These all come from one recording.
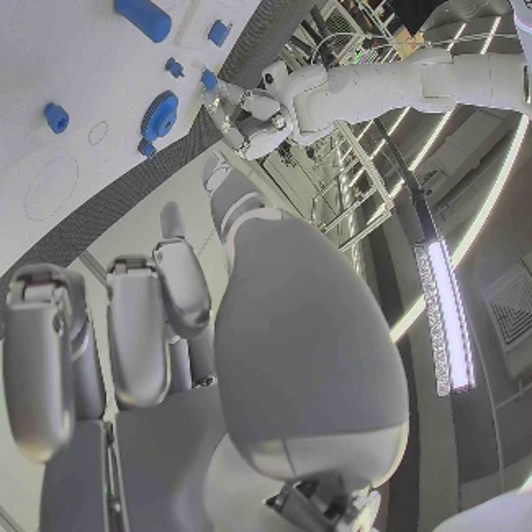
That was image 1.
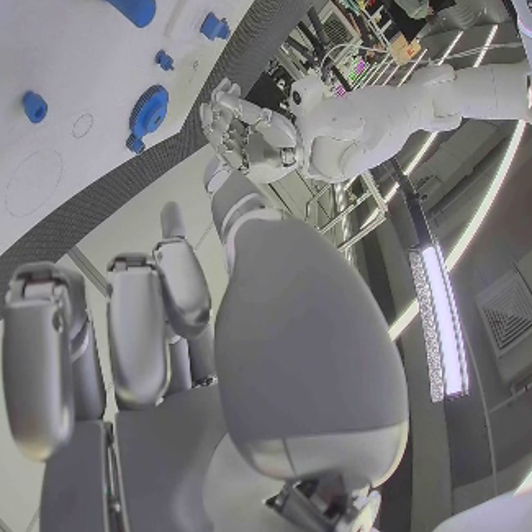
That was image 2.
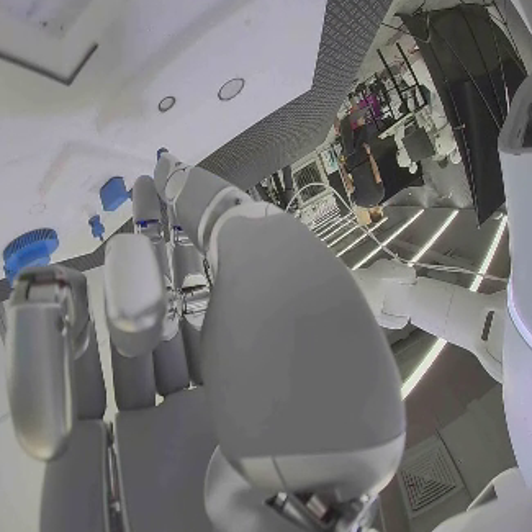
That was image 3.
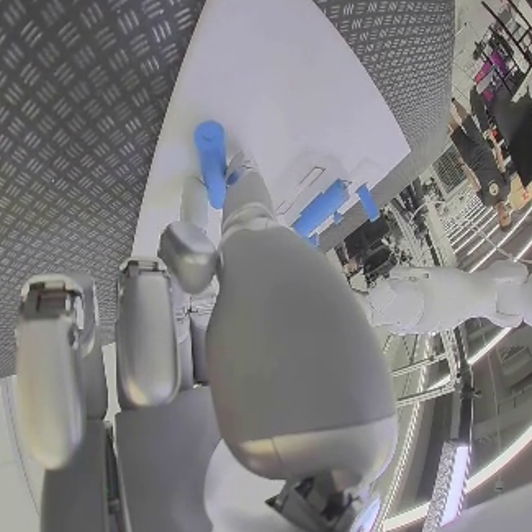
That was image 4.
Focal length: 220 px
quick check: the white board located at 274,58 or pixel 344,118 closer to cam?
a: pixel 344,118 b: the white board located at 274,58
b
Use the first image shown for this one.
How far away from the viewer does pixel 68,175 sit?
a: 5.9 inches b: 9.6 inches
a
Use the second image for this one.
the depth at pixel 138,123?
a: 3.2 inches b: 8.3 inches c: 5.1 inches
b
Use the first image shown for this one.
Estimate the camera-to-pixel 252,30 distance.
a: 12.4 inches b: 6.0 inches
a
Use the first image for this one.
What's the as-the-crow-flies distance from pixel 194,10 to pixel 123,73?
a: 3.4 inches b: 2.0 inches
a
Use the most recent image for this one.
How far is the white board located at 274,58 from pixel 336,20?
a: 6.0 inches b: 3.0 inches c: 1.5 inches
c
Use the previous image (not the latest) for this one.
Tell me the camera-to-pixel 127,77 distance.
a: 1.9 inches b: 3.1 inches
b
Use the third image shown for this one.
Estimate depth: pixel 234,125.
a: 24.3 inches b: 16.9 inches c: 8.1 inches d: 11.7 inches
c
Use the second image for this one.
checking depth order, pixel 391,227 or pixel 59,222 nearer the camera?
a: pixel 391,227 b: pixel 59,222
b
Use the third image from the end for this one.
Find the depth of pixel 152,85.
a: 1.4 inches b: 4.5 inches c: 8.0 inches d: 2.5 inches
c
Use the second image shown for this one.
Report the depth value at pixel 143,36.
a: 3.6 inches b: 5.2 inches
b
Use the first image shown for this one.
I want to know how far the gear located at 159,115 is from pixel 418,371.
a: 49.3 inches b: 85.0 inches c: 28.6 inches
b
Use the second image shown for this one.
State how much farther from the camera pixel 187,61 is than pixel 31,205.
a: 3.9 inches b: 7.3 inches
a
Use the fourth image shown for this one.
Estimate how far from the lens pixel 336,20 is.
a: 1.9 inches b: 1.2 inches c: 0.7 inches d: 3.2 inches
d
